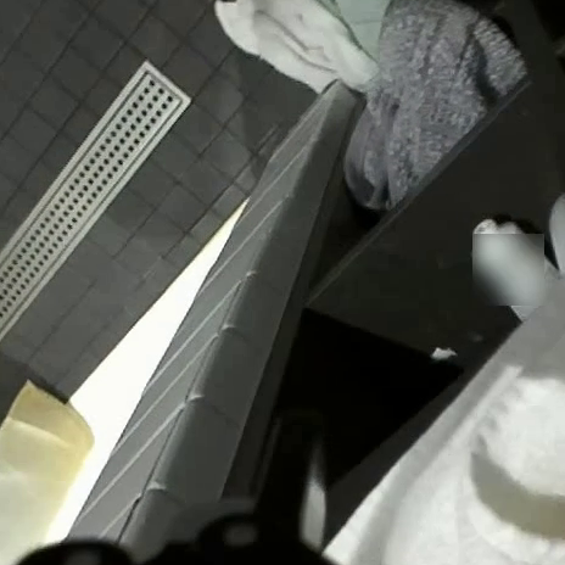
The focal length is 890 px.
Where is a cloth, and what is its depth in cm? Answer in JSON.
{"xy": [451, 66], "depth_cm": 65.9}
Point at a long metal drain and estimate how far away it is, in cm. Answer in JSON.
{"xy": [147, 108], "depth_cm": 117.5}
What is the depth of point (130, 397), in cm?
136.0
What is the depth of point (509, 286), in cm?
50.8
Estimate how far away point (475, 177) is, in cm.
50.4
